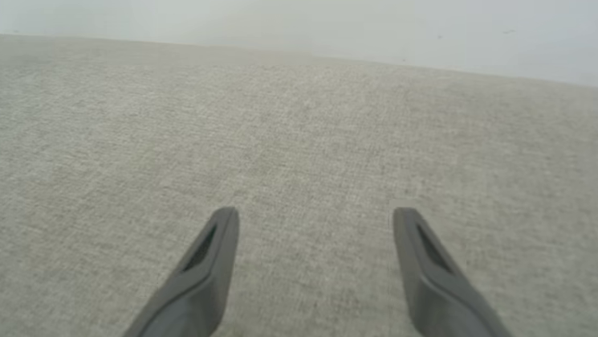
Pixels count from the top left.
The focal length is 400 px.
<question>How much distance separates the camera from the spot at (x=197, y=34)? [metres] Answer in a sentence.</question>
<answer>From the lens, the spot at (x=197, y=34) is about 0.55 metres away.</answer>
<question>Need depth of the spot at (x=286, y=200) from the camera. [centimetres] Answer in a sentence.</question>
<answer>The z-distance from the camera to the spot at (x=286, y=200) is 14 centimetres.</answer>
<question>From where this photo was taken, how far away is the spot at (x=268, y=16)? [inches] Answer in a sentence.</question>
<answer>In this image, the depth of the spot at (x=268, y=16) is roughly 20 inches.</answer>
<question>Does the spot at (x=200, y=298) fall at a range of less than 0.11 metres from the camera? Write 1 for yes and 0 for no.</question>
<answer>1</answer>
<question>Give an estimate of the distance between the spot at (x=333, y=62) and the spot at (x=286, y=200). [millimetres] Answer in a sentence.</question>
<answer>In the real scene, the spot at (x=333, y=62) and the spot at (x=286, y=200) are separated by 173 millimetres, point to point.</answer>
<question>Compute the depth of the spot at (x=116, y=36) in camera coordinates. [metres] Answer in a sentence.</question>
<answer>From the lens, the spot at (x=116, y=36) is about 0.61 metres away.</answer>
